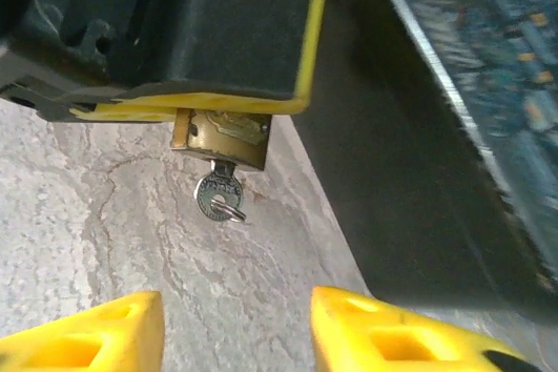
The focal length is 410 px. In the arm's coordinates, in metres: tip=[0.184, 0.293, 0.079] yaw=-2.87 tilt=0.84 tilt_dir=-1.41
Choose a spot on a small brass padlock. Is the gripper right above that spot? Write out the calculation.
Small brass padlock: at (220, 138)
Going straight down, the gripper lands at: (220, 314)
Offset right in the image ≈ -0.004 m
Offset up in the image ≈ 0.045 m
Image right, in the arm's axes = (cos(yaw), sin(yaw)) = (cos(-2.87), sin(-2.87)) = (-0.963, -0.268)
Image up, in the arm's axes = (-sin(yaw), cos(yaw)) = (0.268, -0.963)
Move = offset right × image right + offset up × image up = -0.004 × (-0.963, -0.268) + 0.045 × (0.268, -0.963) = (0.016, -0.042) m
Goal = tip + move = (0.184, 0.293) + (0.016, -0.042) = (0.200, 0.251) m
Distance to move = √(0.016² + (-0.042)²) = 0.045 m
Lined up (within 0.02 m)? 0.045 ≥ 0.02, so no
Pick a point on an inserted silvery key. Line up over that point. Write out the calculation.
Inserted silvery key: at (219, 195)
Going straight down, the gripper lands at: (220, 314)
Offset right in the image ≈ -0.004 m
Offset up in the image ≈ 0.032 m
Image right, in the arm's axes = (cos(yaw), sin(yaw)) = (cos(-2.87), sin(-2.87)) = (-0.963, -0.268)
Image up, in the arm's axes = (-sin(yaw), cos(yaw)) = (0.268, -0.963)
Move = offset right × image right + offset up × image up = -0.004 × (-0.963, -0.268) + 0.032 × (0.268, -0.963) = (0.012, -0.030) m
Goal = tip + move = (0.184, 0.293) + (0.012, -0.030) = (0.196, 0.263) m
Distance to move = √(0.012² + (-0.030)²) = 0.032 m
Lined up to begin with (within 0.02 m)? 0.032 ≥ 0.02, so no
